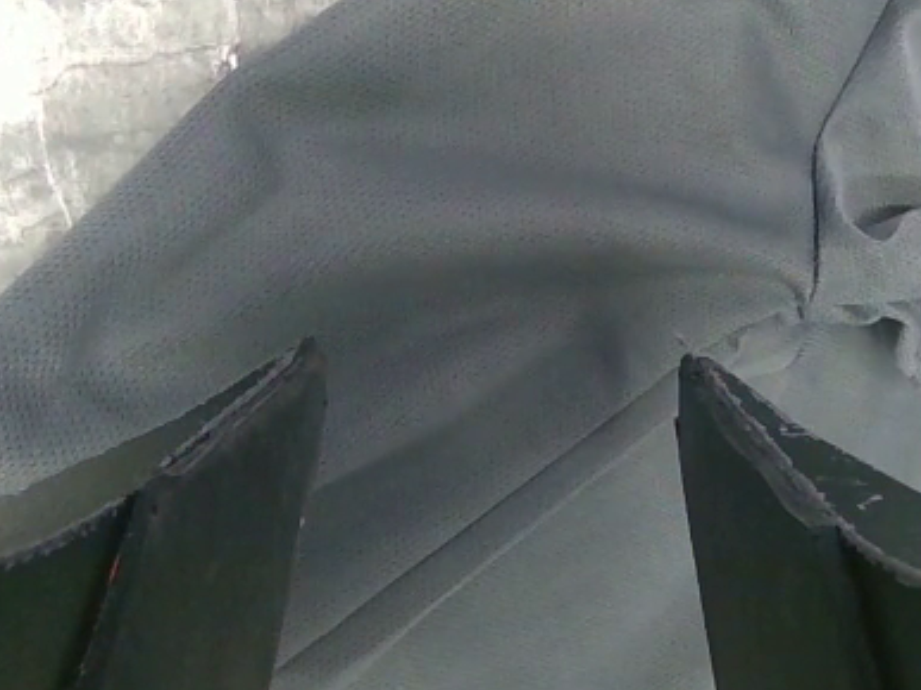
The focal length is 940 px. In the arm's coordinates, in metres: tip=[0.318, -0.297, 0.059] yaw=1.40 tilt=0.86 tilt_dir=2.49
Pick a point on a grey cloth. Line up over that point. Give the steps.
Grey cloth: pixel (677, 105)
Where the gripper would land: (427, 333)
Gap right in the image: about 0.055 m
Gap up in the image: about 0.043 m
Image right, in the arm's axes = (cos(yaw), sin(yaw)) = (cos(1.40), sin(1.40)) = (0.170, 0.985)
Image up, in the arm's axes = (-sin(yaw), cos(yaw)) = (-0.985, 0.170)
Move = gap right * image right + gap up * image up = 0.055 * (0.170, 0.985) + 0.043 * (-0.985, 0.170) = (-0.033, 0.061) m
Goal = tip + move = (0.318, -0.297) + (-0.033, 0.061) = (0.285, -0.236) m
Length of the move = sqrt((-0.033)^2 + 0.061^2) = 0.069 m
Lined up already (within 0.02 m)? 0.069 >= 0.02, so no
